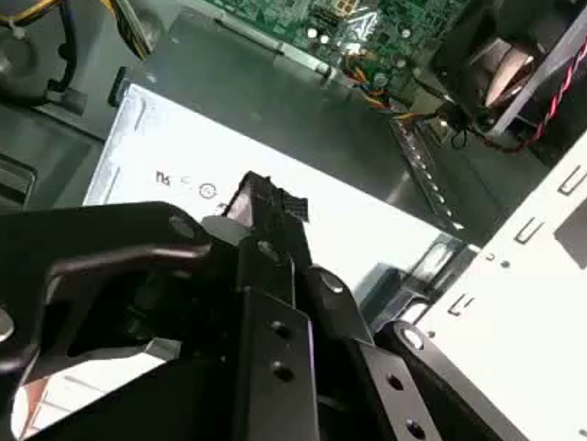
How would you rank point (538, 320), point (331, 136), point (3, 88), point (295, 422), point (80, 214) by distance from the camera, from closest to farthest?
1. point (295, 422)
2. point (80, 214)
3. point (331, 136)
4. point (3, 88)
5. point (538, 320)

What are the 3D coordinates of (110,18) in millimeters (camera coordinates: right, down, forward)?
(-105, -116, 323)

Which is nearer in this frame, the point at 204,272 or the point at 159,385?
the point at 159,385

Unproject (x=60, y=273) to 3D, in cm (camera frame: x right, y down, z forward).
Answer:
(-3.5, 0.8, 8.3)

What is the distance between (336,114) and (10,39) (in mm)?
196

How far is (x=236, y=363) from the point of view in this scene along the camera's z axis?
8.1 cm

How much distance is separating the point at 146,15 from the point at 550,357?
0.40 meters

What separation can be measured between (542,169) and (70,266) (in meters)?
0.19

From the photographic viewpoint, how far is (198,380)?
3.33 inches

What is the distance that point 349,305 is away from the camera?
12.2 cm

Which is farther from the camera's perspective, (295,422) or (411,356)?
(411,356)

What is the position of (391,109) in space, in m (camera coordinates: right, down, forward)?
(0.056, -0.064, 0.343)

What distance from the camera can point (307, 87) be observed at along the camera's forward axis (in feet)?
1.01

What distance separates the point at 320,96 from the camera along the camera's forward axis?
0.31 meters

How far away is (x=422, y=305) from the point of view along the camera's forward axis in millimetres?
228

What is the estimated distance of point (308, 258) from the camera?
135 mm

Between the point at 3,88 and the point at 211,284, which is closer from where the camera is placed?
the point at 211,284

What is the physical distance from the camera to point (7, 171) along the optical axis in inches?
8.26

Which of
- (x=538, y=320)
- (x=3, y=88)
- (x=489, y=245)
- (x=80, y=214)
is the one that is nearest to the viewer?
(x=80, y=214)

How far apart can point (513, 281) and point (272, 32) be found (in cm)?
25.5

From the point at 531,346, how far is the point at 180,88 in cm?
37.6

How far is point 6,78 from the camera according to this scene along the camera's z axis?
33.2cm

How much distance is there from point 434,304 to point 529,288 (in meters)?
0.25
